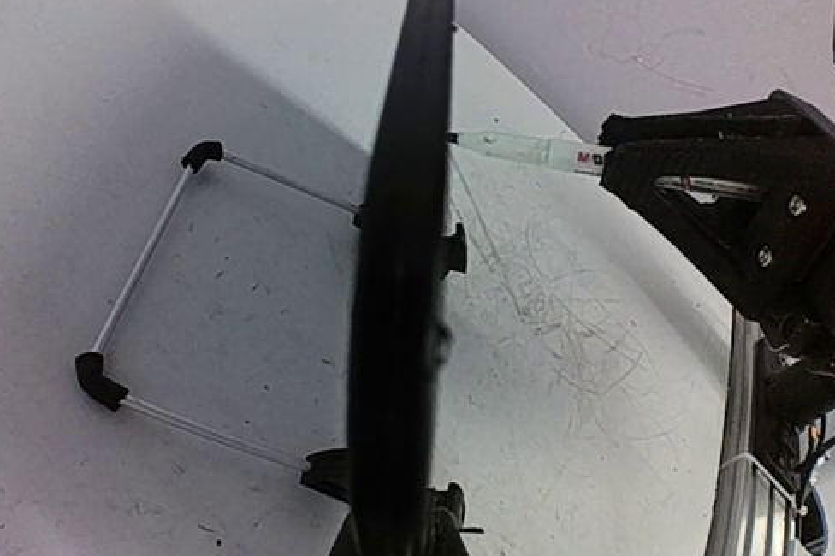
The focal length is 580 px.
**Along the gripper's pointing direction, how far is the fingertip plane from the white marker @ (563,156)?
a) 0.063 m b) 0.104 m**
b)

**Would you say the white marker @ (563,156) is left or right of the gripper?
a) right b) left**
a)

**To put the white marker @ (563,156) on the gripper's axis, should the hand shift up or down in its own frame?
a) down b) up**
b)

